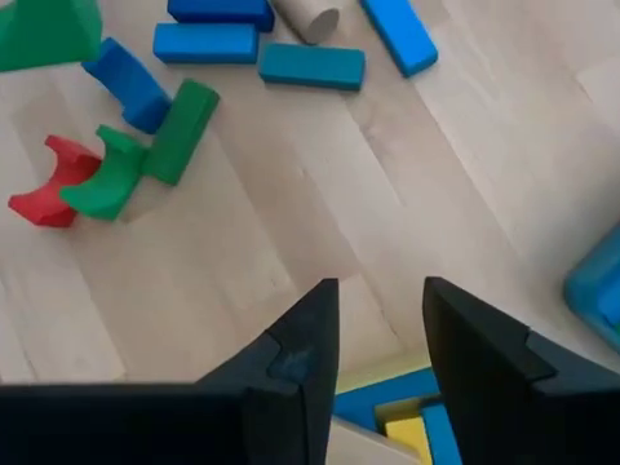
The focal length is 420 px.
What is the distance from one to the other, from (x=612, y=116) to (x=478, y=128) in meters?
0.09

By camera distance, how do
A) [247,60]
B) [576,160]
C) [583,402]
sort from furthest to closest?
[247,60]
[576,160]
[583,402]

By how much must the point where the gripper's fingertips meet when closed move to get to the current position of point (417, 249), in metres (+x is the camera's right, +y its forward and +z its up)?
(0.056, 0.172, 0.007)

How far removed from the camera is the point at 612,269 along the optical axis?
0.21 m

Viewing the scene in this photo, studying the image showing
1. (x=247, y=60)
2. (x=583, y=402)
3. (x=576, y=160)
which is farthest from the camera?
(x=247, y=60)

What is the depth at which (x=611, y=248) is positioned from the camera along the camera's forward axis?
23.1 cm

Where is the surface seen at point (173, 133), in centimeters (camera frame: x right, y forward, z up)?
(-9.7, 30.6, 7.1)

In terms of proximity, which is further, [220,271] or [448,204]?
[220,271]

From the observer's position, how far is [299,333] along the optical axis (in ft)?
0.24

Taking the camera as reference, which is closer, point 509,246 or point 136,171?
point 509,246

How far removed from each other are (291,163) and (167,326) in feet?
0.49

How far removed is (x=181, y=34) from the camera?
309 mm

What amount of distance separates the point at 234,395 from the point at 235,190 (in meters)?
0.28

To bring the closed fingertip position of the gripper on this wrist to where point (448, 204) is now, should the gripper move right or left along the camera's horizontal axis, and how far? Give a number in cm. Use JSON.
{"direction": "right", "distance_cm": 7.7}

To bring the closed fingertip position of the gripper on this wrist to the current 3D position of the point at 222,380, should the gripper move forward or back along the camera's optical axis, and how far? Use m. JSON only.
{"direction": "back", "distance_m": 0.048}

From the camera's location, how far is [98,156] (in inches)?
12.88

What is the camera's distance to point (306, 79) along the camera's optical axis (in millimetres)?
293

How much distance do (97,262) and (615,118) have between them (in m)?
0.38

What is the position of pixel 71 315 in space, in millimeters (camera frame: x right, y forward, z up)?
(-180, 326, -63)

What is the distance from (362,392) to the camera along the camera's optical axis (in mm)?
255

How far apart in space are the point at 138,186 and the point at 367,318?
0.20 meters

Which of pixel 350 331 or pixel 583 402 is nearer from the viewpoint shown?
pixel 583 402

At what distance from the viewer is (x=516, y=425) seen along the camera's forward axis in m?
0.06

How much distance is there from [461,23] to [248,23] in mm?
151

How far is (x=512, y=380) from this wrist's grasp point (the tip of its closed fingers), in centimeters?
5.0

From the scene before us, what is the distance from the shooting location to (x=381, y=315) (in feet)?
0.92

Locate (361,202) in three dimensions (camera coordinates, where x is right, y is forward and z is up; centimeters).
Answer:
(3.6, 29.0, 2.1)
